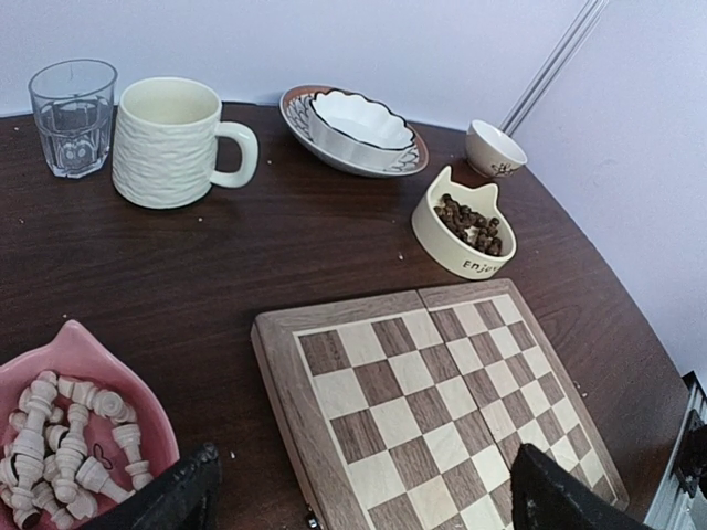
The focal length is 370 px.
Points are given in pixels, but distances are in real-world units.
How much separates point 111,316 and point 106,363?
6.8cm

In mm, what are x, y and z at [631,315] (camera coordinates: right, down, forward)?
(488, 70, 558)

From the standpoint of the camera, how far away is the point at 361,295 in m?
0.329

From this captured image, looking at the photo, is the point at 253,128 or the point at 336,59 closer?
the point at 253,128

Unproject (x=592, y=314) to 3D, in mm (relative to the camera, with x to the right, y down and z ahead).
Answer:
(346, 57, 489)

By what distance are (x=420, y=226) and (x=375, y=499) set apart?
0.288 meters

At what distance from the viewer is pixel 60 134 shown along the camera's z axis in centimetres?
23.0

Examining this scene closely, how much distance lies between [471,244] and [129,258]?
0.349 metres

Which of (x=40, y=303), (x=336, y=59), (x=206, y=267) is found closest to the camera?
(x=40, y=303)

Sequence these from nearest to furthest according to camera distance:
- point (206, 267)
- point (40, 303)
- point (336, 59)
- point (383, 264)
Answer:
point (40, 303), point (206, 267), point (383, 264), point (336, 59)

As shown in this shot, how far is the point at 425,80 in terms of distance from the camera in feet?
1.966

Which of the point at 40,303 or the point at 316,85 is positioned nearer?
the point at 40,303

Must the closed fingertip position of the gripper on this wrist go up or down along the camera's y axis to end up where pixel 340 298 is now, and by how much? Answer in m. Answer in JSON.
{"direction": "up", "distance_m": 0.034}

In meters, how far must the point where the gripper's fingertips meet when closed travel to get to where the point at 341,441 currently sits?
0.131

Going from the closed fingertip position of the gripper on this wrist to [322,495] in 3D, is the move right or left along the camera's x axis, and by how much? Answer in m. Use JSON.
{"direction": "left", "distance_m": 0.025}

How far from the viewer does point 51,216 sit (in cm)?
23.8

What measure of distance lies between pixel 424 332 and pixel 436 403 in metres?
0.061

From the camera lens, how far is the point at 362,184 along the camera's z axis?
0.438 meters

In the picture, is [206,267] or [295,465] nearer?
[295,465]

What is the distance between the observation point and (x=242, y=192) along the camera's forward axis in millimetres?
347

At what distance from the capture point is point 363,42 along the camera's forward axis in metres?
0.486

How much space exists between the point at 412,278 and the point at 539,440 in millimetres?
196

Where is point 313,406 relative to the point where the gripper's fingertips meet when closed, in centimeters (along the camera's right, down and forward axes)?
(-3.3, 2.8, 12.8)

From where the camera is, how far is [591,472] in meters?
0.272

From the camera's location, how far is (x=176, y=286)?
25.8 centimetres

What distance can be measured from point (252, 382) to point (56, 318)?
151mm

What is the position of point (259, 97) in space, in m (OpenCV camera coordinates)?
(-0.152, -0.259, 0.483)
